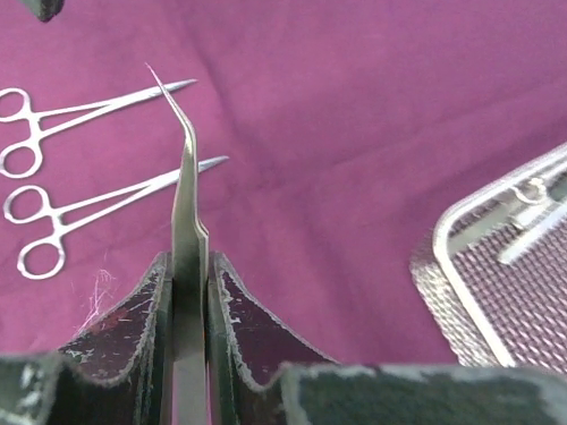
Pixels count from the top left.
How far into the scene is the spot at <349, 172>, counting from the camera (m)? It's 0.362 m away.
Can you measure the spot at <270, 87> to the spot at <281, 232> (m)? Somewhere around 0.114 m.
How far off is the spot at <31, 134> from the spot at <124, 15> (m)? Close to 0.124 m.
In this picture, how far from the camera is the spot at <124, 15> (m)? Depth: 0.377 m.
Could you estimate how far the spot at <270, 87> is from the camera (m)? 0.374 m or so.
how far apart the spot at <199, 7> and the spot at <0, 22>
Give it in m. roughly 0.163 m
